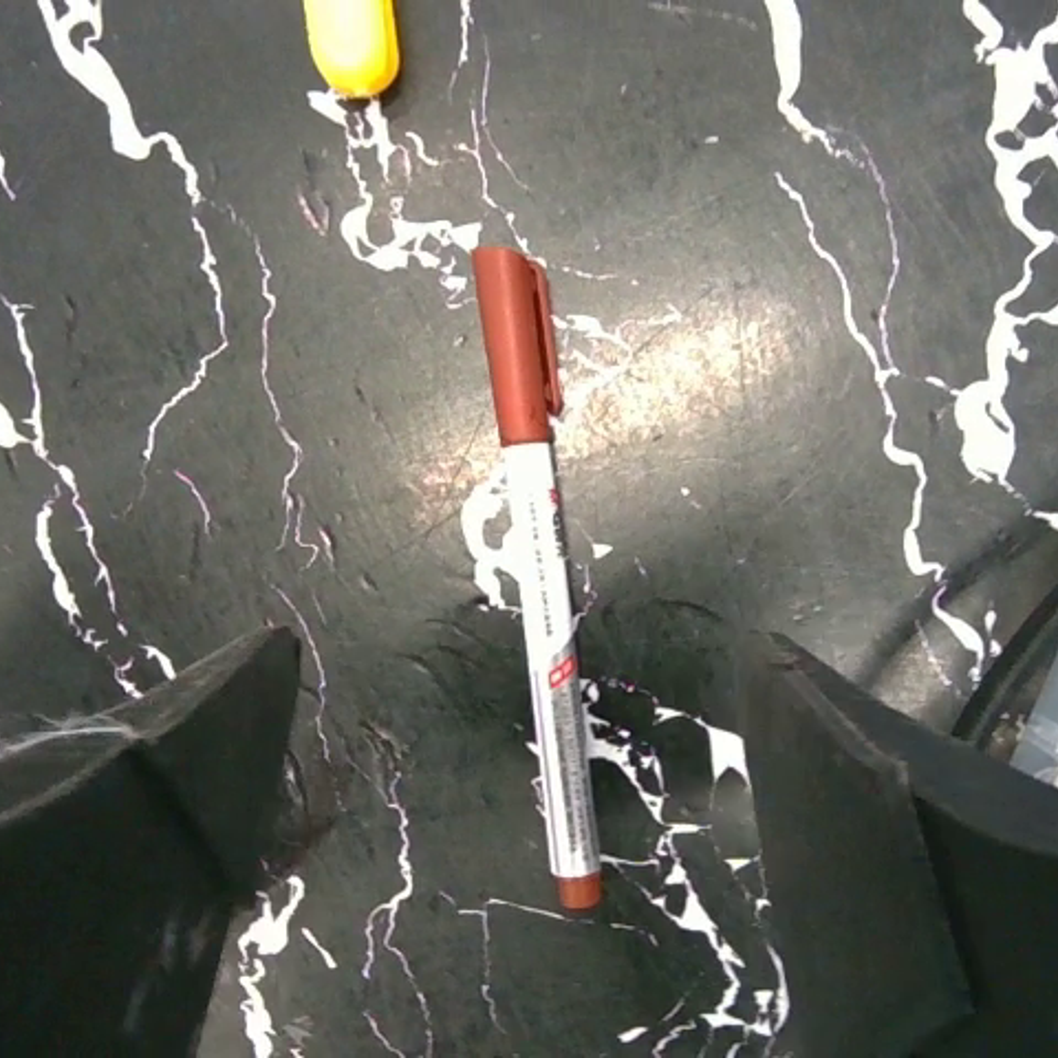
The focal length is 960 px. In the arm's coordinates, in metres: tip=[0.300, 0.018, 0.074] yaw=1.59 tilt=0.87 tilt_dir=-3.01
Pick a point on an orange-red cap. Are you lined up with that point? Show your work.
Orange-red cap: pixel (508, 276)
Spot straight below the gripper: (562, 617)
Offset right in the picture: about -0.011 m
Offset up in the picture: about 0.073 m
Picture right, in the arm's axes = (cos(yaw), sin(yaw)) = (cos(1.59), sin(1.59)) = (-0.019, 1.000)
Picture up, in the arm's axes = (-sin(yaw), cos(yaw)) = (-1.000, -0.019)
Move = offset right * picture right + offset up * picture up = -0.011 * (-0.019, 1.000) + 0.073 * (-1.000, -0.019) = (-0.073, -0.012) m
New position = tip + move = (0.300, 0.018) + (-0.073, -0.012) = (0.227, 0.006) m
Length of the move = sqrt((-0.073)^2 + (-0.012)^2) = 0.074 m
Lined up (within 0.02 m)? 0.074 >= 0.02, so no
